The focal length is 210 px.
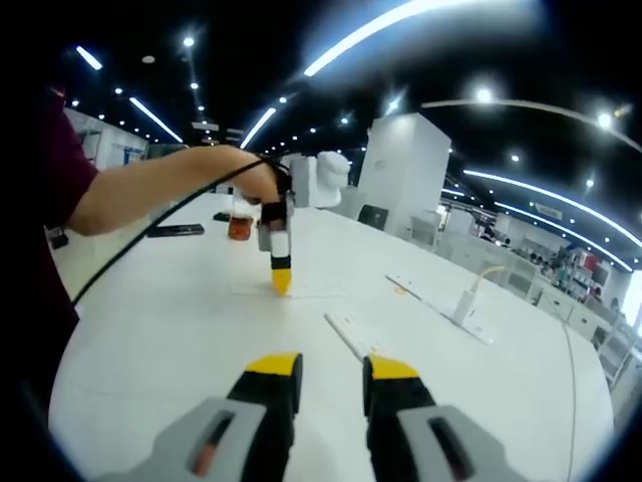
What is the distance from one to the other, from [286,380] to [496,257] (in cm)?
118.7

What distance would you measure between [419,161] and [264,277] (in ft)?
10.61

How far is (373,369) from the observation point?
91 millimetres

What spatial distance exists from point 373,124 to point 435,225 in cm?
233.2

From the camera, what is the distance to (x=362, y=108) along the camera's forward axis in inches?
122.85

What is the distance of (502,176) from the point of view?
3336mm

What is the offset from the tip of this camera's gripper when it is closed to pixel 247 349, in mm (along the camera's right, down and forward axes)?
(-95, 41, 61)

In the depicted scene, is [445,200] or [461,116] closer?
[461,116]

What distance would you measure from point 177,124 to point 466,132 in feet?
21.41

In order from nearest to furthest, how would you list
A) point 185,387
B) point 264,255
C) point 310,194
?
point 185,387
point 310,194
point 264,255

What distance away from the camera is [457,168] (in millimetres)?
4060

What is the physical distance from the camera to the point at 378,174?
3.24 metres

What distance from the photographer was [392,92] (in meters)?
2.40

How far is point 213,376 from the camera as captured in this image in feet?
0.47

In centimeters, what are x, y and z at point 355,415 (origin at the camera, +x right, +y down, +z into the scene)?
(2.2, 13.6, 14.2)

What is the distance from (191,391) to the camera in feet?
0.39

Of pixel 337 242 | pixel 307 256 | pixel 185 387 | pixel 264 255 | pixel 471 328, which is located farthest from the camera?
pixel 337 242

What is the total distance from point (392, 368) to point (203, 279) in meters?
0.30

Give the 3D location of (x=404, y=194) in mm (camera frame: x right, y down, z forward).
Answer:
(1101, -895, 2871)

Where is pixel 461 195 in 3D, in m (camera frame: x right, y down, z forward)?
(3.507, -1.594, 4.651)

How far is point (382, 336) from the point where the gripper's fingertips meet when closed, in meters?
0.15

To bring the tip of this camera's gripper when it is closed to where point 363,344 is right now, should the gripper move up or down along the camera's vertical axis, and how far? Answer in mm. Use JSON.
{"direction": "down", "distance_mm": 53}

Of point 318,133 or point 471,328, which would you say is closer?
point 471,328

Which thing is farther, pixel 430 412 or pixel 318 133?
pixel 318 133

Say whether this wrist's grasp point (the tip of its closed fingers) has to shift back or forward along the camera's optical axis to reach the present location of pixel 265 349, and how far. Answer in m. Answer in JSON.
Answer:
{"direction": "forward", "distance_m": 0.069}

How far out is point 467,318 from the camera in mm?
348

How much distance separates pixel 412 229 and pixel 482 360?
2.69 m
